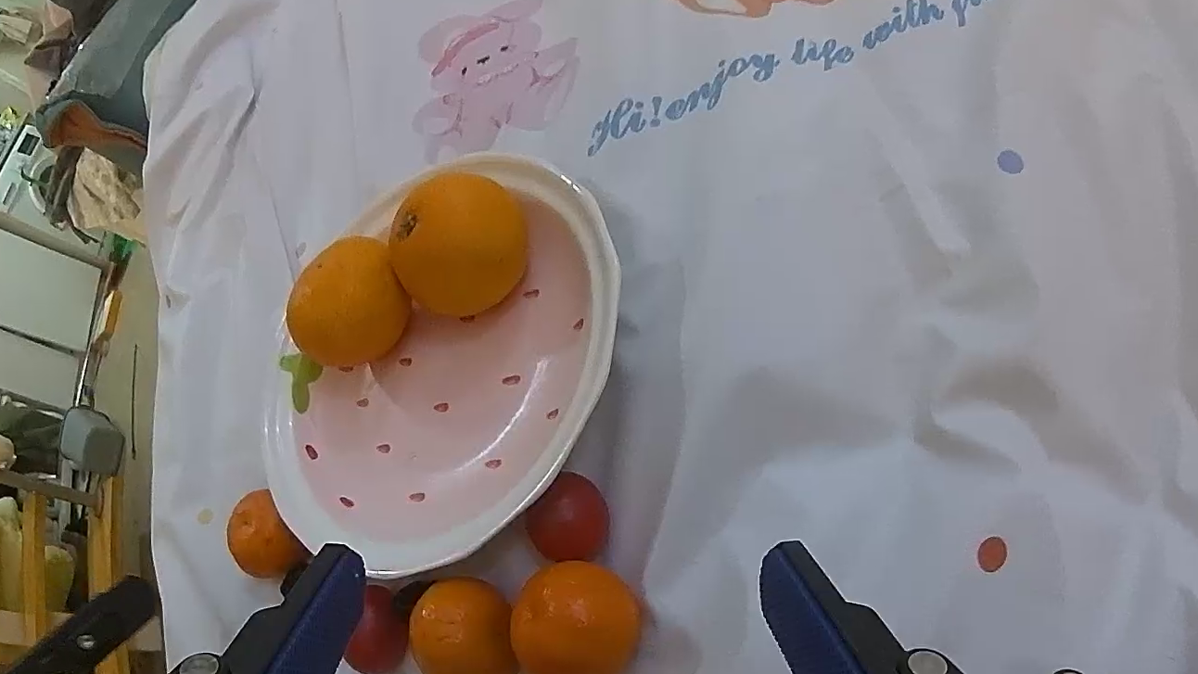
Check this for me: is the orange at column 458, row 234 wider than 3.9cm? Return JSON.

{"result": true}

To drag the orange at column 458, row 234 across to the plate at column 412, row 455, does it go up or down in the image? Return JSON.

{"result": "down"}

